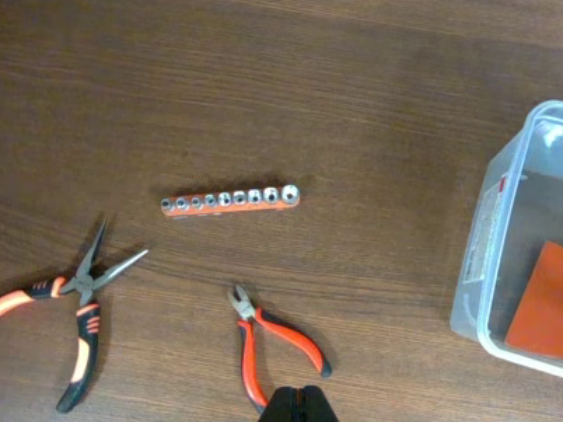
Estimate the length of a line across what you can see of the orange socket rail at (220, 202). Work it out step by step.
True size ≈ 12.0 cm
Edge pixels: (161, 207), (298, 196)
Apparent size = √((298 − 161)² + (207 − 196)²) = 137 px
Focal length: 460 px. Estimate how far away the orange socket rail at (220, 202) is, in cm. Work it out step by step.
Distance = focal length × true size / apparent size = 460 × 12.0 / 137 = 40.3 cm
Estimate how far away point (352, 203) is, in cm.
41.0
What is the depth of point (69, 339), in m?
0.394
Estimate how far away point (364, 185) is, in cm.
41.2
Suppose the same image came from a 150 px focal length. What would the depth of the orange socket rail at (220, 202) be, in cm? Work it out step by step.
Distance = focal length × true size / apparent size = 150 × 12.0 / 137 = 13.1 cm
